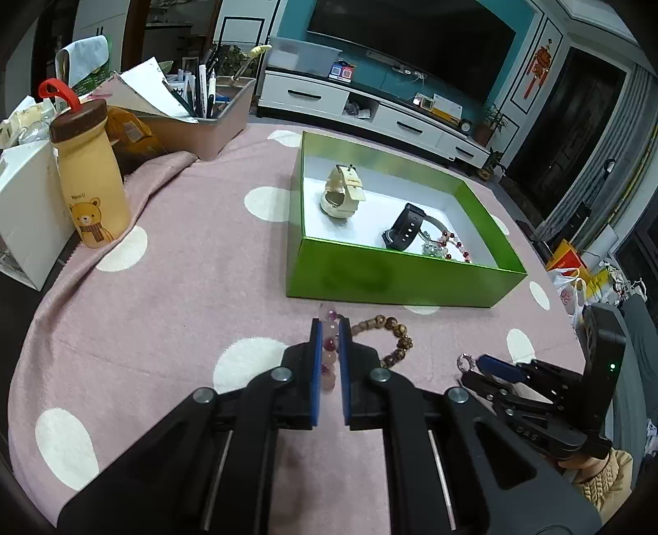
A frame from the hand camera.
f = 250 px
Quick sanity check: the point at 450,427 more than 11 centimeters out from the camera?

no

From where this photo was taken, how far away is the point at 417,103, in centimetres?

175.9 centimeters

Identify the one closer to the camera: the point at 443,152 or the point at 344,59.

the point at 344,59

Which lies at the greater depth: the point at 479,276 or the point at 356,426?

the point at 479,276

Please tell me the depth of the point at 278,411 as seen from the camera. I need it in centimetres.

6.6 centimeters

